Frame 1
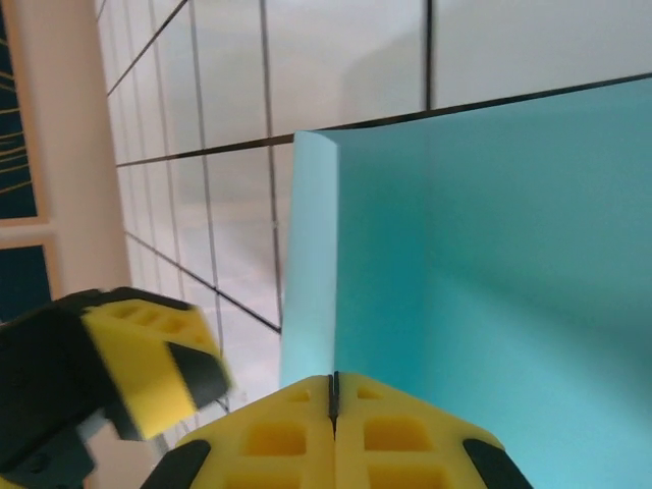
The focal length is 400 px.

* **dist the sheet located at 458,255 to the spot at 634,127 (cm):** 5.1
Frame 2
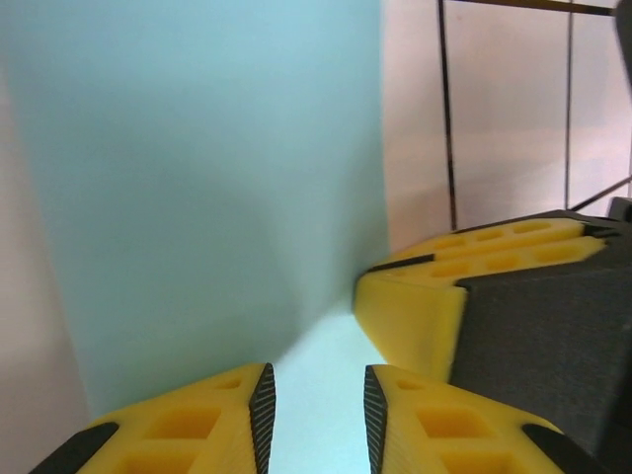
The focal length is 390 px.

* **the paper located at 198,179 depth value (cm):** 8.8
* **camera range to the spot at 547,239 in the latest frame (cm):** 10.7
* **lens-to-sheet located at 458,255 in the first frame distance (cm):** 11.6
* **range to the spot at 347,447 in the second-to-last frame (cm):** 6.1
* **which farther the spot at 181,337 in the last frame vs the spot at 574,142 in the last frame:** spot at 574,142 in the last frame
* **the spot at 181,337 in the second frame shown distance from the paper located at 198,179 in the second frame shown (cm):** 3.7
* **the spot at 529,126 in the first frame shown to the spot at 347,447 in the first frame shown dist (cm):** 8.0
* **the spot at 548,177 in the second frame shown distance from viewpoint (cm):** 19.1
